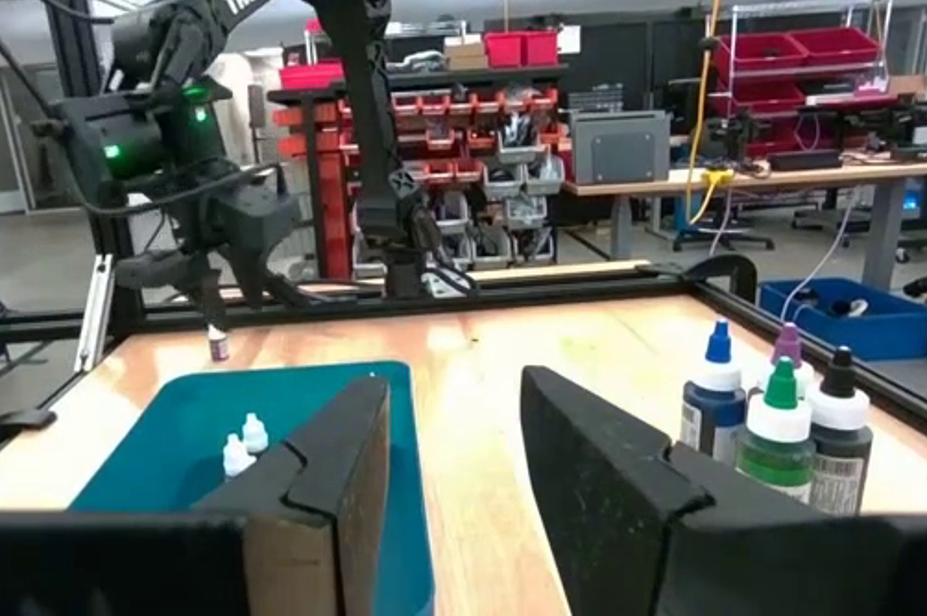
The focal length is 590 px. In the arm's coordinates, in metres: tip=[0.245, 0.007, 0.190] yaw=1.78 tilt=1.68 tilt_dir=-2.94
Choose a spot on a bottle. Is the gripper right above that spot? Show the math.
Bottle: pixel (774, 452)
Spot straight below the gripper: below the picture
Gap right in the picture ≈ 0.165 m
Gap up in the picture ≈ 0.163 m
Picture right, in the arm's axes = (cos(yaw), sin(yaw)) = (cos(1.78), sin(1.78)) = (-0.208, 0.978)
Picture up, in the arm's axes = (-sin(yaw), cos(yaw)) = (-0.978, -0.208)
Move = gap right · picture right + gap up · picture up = 0.165 · (-0.208, 0.978) + 0.163 · (-0.978, -0.208) = (-0.194, 0.127) m
New position = tip + move = (0.245, 0.007) + (-0.194, 0.127) = (0.051, 0.134) m
Distance to move = √((-0.194)² + 0.127²) = 0.232 m
Lined up (within 0.02 m)? 0.232 ≥ 0.02, so no
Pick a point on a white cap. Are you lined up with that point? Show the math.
White cap: pixel (253, 428)
Spot straight below the gripper: below the picture
Gap right in the picture ≈ -0.136 m
Gap up in the picture ≈ 0.301 m
Picture right, in the arm's axes = (cos(yaw), sin(yaw)) = (cos(1.78), sin(1.78)) = (-0.208, 0.978)
Picture up, in the arm's axes = (-sin(yaw), cos(yaw)) = (-0.978, -0.208)
Move = gap right · picture right + gap up · picture up = -0.136 · (-0.208, 0.978) + 0.301 · (-0.978, -0.208) = (-0.266, -0.196) m
New position = tip + move = (0.245, 0.007) + (-0.266, -0.196) = (-0.021, -0.189) m
Distance to move = √((-0.266)² + (-0.196)²) = 0.330 m
Lined up (within 0.02 m)? 0.330 ≥ 0.02, so no
